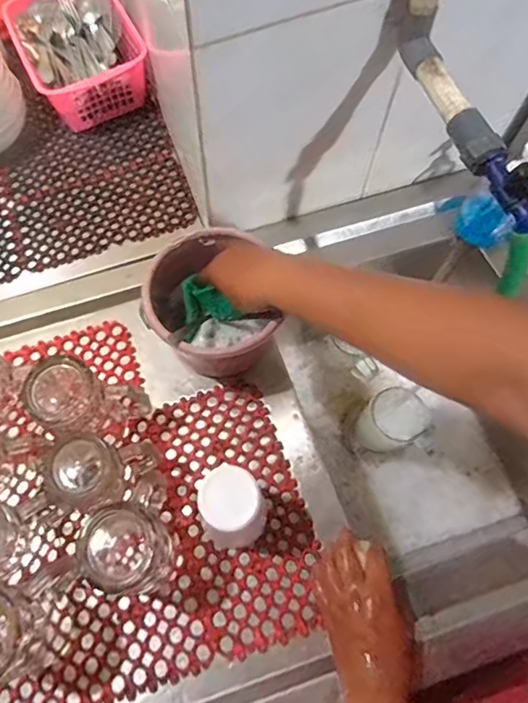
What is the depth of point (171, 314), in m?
0.591
